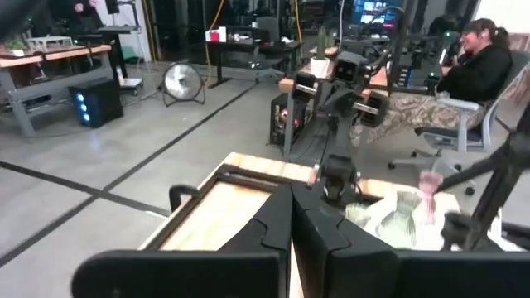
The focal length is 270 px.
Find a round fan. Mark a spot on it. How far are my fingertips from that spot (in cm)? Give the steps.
Where the fingertips would meet: at (291, 199), depth: about 11.0 cm
Round fan: at (183, 83), depth: about 406.2 cm
Forward = object depth - fingertip depth = 406.2 - 11.0 = 395.2 cm
Right of the fingertips: about -127.5 cm
Down from the fingertips: about -106.8 cm
Distance = sqrt(forward^2 + right^2 + down^2) = sqrt(395.2^2 + (-127.5)^2 + (-106.8)^2) = 428.8 cm
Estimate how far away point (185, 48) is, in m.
5.330
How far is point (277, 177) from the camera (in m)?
0.910
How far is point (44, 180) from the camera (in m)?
2.360
